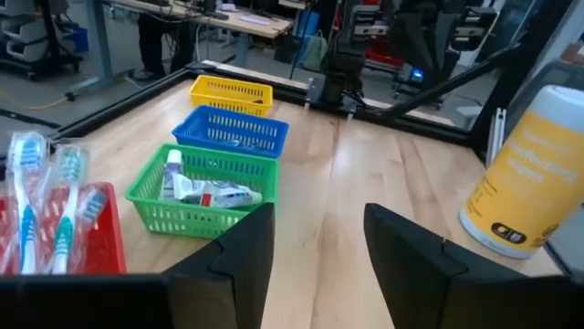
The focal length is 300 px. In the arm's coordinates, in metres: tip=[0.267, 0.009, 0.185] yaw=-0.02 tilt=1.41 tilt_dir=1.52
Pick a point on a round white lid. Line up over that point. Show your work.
Round white lid: pixel (560, 104)
Spot straight below the gripper: below the picture
Offset right in the picture ~ 0.285 m
Offset up in the picture ~ 0.235 m
Picture right, in the arm's axes = (cos(yaw), sin(yaw)) = (cos(-0.02), sin(-0.02)) = (1.000, -0.020)
Picture up, in the arm's axes = (-sin(yaw), cos(yaw)) = (0.020, 1.000)
Move = offset right * picture right + offset up * picture up = 0.285 * (1.000, -0.020) + 0.235 * (0.020, 1.000) = (0.290, 0.229) m
Target = tip + move = (0.267, 0.009) + (0.290, 0.229) = (0.557, 0.238) m
Length of the move = sqrt(0.290**2 + 0.229**2) = 0.370 m
Lined up already (within 0.02 m)? 0.370 >= 0.02, so no
